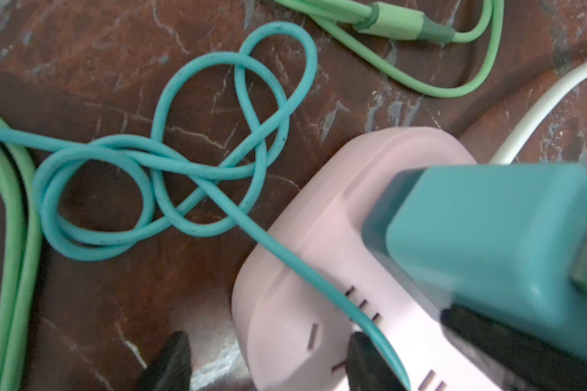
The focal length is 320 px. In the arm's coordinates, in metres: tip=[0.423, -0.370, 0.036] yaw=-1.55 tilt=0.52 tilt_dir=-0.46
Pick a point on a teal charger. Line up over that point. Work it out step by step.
Teal charger: at (477, 234)
Going straight down, the gripper lands at: (266, 353)
Gap right in the picture ≈ 0.031 m
Gap up in the picture ≈ 0.038 m
Picture right, in the arm's axes = (cos(yaw), sin(yaw)) = (cos(-1.55), sin(-1.55)) = (0.021, -1.000)
Picture up, in the arm's axes = (-sin(yaw), cos(yaw)) = (1.000, 0.021)
Move = gap right × picture right + gap up × picture up = 0.031 × (0.021, -1.000) + 0.038 × (1.000, 0.021) = (0.039, -0.030) m
Target = tip + move = (0.423, -0.370) + (0.039, -0.030) = (0.462, -0.400) m
Length of the move = √(0.039² + (-0.030)²) = 0.049 m
Already lined up (within 0.02 m)? 0.049 ≥ 0.02, so no
